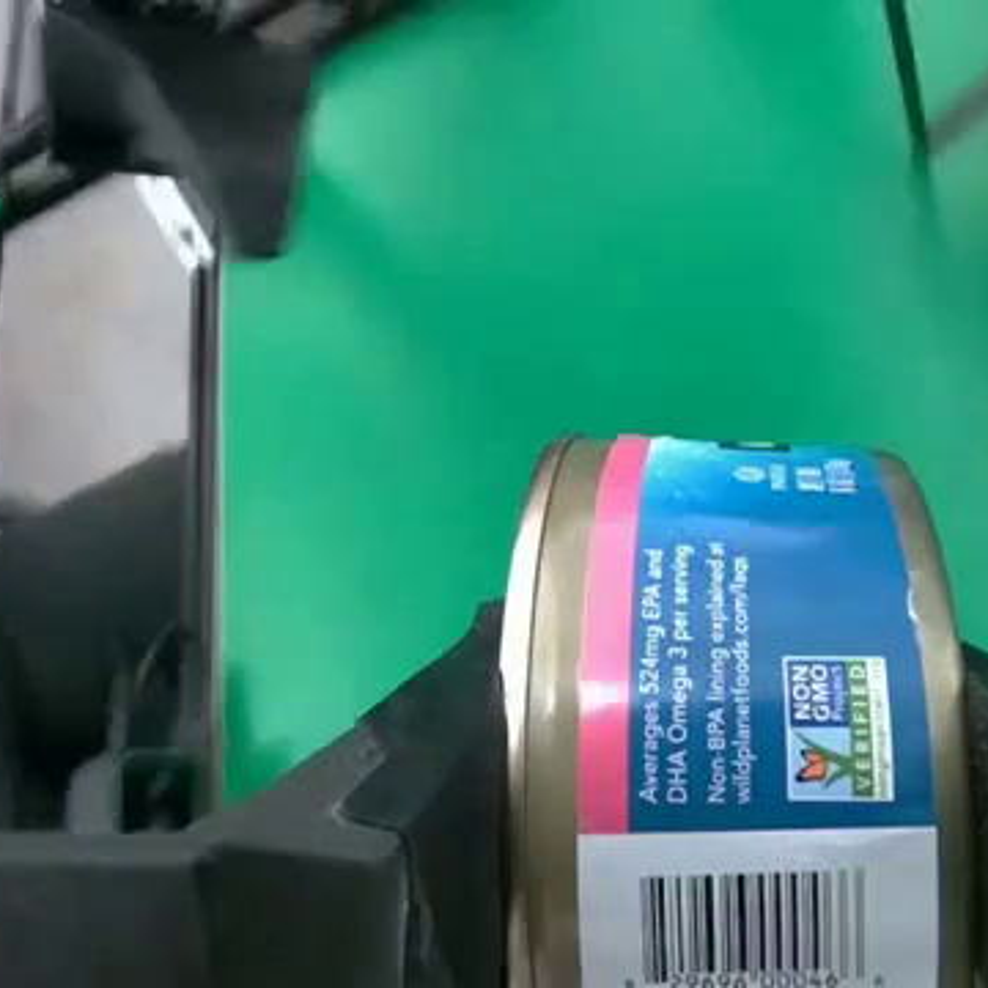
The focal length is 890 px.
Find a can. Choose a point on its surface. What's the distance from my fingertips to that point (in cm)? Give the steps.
Where the fingertips would meet: at (712, 649), depth ≈ 10.9 cm
Can: at (736, 676), depth ≈ 8.4 cm
Forward = object depth − fingertip depth = 8.4 − 10.9 = -2.5 cm
Right of the fingertips ≈ 0.0 cm
Down from the fingertips ≈ -0.2 cm
Straight-line distance = √(forward² + right² + down²) = √((-2.5)² + 0.0² + (-0.2)²) = 2.5 cm
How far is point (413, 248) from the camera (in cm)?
47.1
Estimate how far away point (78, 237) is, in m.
2.026
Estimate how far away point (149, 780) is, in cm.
39.7
